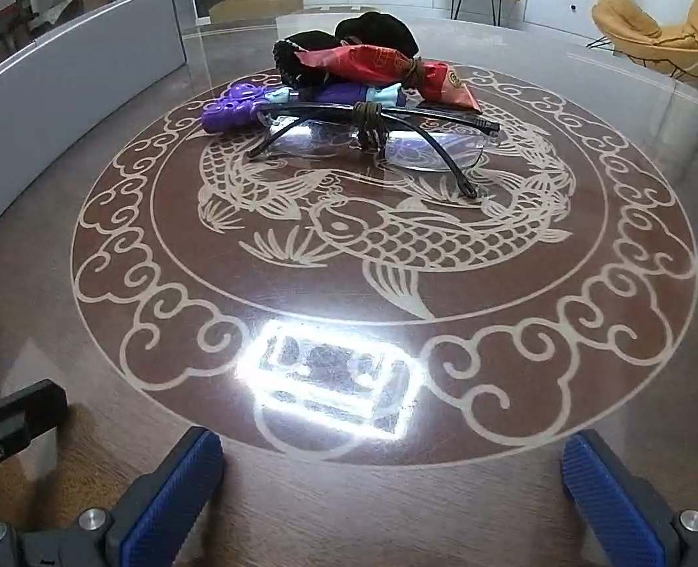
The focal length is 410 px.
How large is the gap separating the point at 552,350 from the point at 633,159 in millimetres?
164

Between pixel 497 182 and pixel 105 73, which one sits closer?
pixel 497 182

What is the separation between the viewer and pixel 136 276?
16.4cm

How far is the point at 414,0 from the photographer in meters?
2.264

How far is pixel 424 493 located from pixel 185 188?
0.614ft

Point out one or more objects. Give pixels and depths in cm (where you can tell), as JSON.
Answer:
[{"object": "brown cord", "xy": [370, 124]}, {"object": "fish medallion", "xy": [383, 285], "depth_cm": 14.5}]

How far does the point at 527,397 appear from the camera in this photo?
110mm

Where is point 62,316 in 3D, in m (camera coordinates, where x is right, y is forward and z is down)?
(-0.135, 0.155, 0.012)

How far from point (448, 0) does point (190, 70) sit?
259.4cm

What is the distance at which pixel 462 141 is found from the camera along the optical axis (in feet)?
0.641

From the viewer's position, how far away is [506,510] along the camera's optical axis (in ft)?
0.292

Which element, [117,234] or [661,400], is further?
[117,234]

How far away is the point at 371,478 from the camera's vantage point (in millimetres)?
100

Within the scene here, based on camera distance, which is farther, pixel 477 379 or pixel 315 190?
pixel 315 190

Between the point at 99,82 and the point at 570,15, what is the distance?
274.0 centimetres

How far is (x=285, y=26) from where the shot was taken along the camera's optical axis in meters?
0.454

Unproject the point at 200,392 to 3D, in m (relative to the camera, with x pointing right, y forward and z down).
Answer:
(-0.049, 0.123, 0.035)

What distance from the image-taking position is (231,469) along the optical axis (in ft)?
0.346
